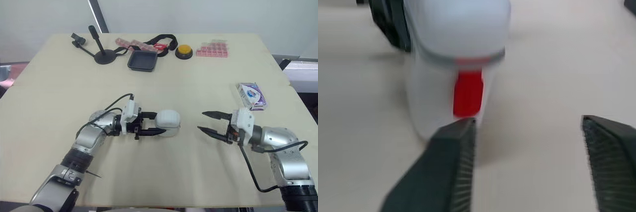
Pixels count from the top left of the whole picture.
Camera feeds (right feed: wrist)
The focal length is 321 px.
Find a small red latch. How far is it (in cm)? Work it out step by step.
Position in the image: (468, 94)
Edges: (454, 93), (482, 93)
Size in pixels = 482 - 454 = 28 px
True size ≈ 1.5 cm
Depth = focal length × true size / size in pixels = 321 × 1.5 / 28 = 17.2 cm
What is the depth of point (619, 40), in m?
0.353
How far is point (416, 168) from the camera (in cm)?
6.9
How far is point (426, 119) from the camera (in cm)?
18.2
